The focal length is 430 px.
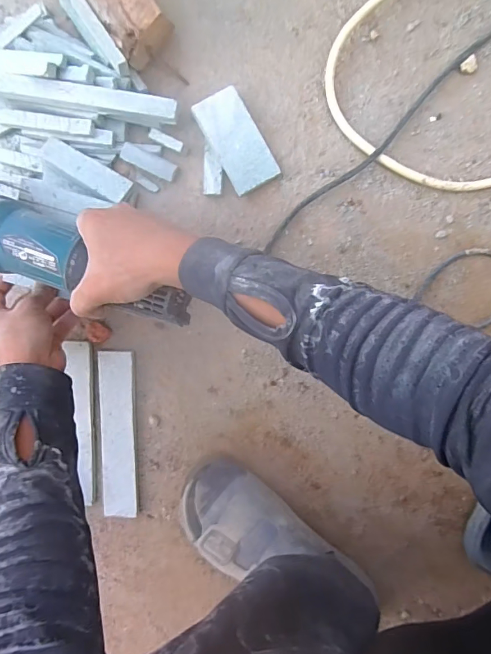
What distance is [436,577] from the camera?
1.621 feet

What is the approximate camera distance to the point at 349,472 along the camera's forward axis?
1.605 ft

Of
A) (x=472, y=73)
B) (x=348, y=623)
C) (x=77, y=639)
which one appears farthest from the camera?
(x=472, y=73)

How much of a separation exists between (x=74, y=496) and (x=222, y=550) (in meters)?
0.19

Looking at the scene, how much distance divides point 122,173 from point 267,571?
41.8cm

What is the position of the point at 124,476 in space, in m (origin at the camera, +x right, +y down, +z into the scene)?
(-0.143, 0.177, 0.503)

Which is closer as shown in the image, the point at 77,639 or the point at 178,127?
the point at 77,639

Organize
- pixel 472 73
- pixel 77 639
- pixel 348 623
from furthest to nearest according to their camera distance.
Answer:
pixel 472 73 > pixel 348 623 > pixel 77 639

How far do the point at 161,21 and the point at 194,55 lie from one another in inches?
1.81

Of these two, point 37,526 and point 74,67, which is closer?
point 37,526

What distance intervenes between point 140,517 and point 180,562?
0.07 metres

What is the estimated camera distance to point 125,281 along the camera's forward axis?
1.038ft

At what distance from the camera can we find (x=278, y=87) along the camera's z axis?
45.7 cm

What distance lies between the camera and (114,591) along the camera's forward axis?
0.53 meters

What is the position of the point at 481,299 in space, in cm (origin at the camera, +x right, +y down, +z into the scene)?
(25.3, -2.9, 45.3)

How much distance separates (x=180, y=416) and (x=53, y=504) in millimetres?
197

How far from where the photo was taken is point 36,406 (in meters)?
0.36

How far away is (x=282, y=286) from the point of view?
272 mm

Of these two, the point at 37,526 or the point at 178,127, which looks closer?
the point at 37,526

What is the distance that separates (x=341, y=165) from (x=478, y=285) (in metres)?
0.20

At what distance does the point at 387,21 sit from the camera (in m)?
0.44

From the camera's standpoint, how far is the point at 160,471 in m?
0.51

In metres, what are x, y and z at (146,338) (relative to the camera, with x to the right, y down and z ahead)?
(-0.115, 0.013, 0.500)
